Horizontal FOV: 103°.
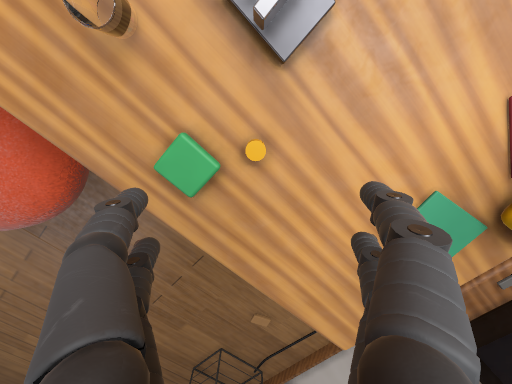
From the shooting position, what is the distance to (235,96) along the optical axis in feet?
1.113

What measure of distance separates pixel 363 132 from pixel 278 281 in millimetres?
374

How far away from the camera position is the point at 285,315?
5.438 feet

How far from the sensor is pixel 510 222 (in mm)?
394

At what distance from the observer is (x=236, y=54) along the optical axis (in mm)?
317

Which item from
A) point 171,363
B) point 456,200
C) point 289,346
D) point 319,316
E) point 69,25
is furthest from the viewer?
point 171,363

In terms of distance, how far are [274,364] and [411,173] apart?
7.375ft

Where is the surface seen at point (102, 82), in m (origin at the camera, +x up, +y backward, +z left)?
(0.178, -0.331, 0.250)

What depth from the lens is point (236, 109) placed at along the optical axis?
13.65 inches

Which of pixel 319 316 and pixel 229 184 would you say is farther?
pixel 319 316

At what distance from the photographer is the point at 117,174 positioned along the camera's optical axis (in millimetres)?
390

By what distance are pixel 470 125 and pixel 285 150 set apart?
32.6 centimetres

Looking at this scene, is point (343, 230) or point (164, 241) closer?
point (343, 230)

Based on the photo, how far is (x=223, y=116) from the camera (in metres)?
0.351

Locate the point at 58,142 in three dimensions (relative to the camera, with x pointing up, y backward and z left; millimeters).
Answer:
(89, -367, 357)

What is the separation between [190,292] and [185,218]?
1.388m

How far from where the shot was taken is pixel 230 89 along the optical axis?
335mm

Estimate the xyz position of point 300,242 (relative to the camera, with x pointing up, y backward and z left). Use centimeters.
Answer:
(-11.2, -45.0, -9.9)

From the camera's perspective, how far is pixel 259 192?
1.327ft

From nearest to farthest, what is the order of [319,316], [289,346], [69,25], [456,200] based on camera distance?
[69,25] < [456,200] < [319,316] < [289,346]

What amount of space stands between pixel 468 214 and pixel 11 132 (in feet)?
4.280

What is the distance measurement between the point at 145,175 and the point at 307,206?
12.80 inches

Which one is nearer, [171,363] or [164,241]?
[164,241]
